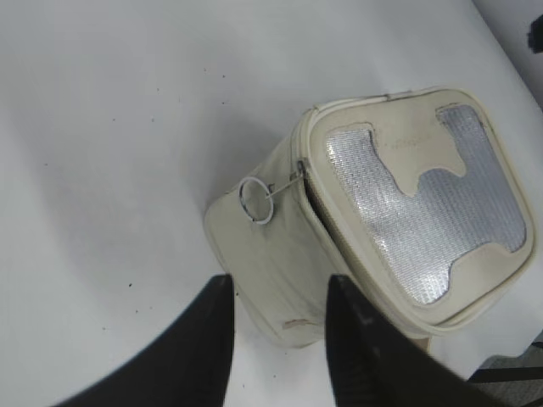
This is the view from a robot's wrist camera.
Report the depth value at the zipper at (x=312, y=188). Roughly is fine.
22 cm
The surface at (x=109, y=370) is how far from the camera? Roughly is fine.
26 cm
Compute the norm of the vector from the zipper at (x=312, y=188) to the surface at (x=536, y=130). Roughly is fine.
61 cm
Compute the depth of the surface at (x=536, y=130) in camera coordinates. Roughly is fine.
67 cm
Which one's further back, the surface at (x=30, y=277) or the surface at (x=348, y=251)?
The surface at (x=30, y=277)
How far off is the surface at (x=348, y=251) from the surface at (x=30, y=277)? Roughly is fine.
20 cm
